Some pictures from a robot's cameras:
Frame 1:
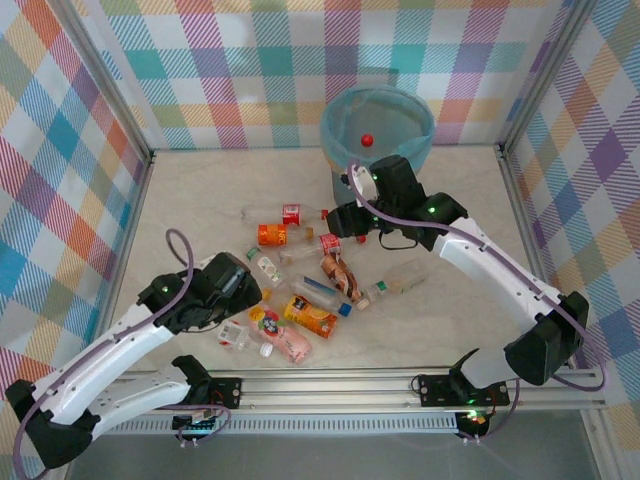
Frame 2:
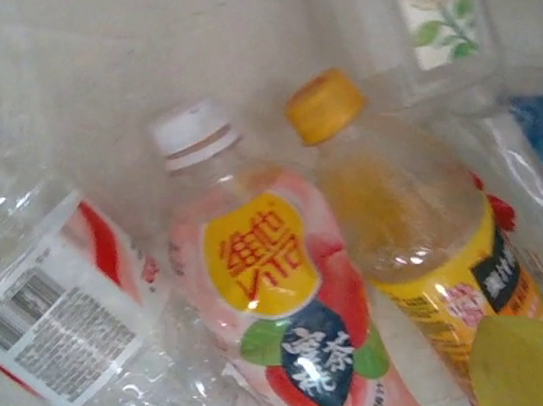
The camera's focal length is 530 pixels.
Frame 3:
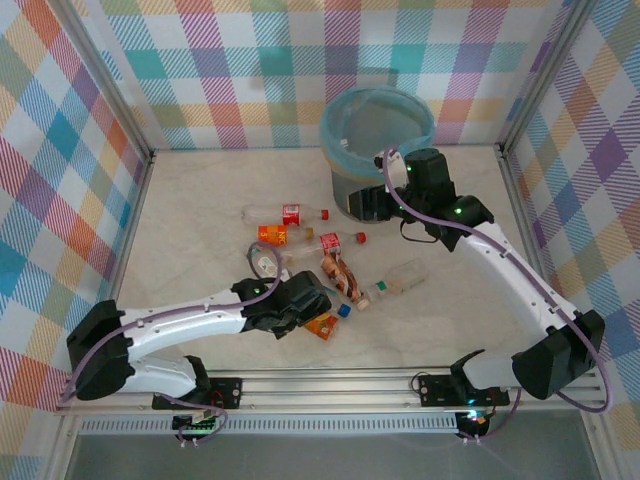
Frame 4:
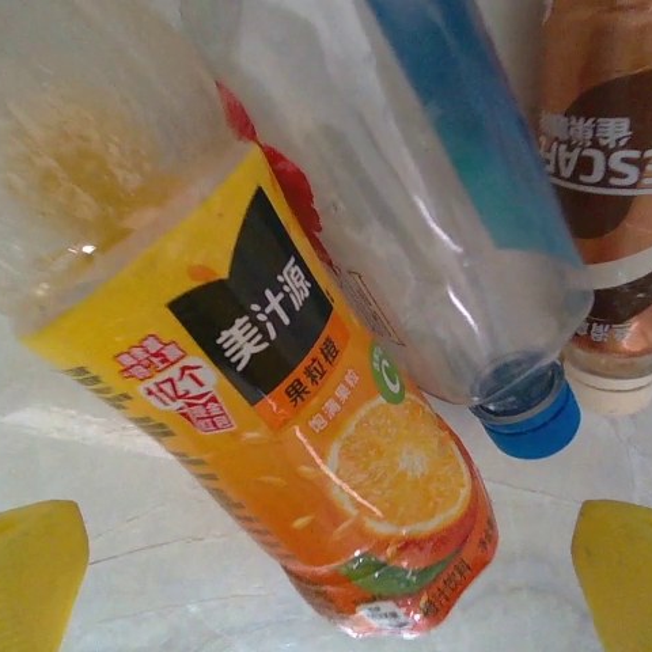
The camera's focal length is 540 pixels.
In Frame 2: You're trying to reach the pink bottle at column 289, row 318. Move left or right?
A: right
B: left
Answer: A: right
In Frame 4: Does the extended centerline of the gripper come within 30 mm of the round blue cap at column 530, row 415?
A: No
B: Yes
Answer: A: No
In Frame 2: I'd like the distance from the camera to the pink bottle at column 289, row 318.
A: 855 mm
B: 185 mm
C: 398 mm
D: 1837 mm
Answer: B: 185 mm
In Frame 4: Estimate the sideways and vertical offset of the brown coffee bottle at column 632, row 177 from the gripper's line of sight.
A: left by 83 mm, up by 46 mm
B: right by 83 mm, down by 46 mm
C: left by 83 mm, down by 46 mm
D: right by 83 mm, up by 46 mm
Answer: D: right by 83 mm, up by 46 mm
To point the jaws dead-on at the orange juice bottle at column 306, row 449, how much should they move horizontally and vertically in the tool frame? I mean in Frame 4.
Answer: left by 5 mm, up by 2 mm
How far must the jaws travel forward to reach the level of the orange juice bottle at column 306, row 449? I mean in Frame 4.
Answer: 20 mm
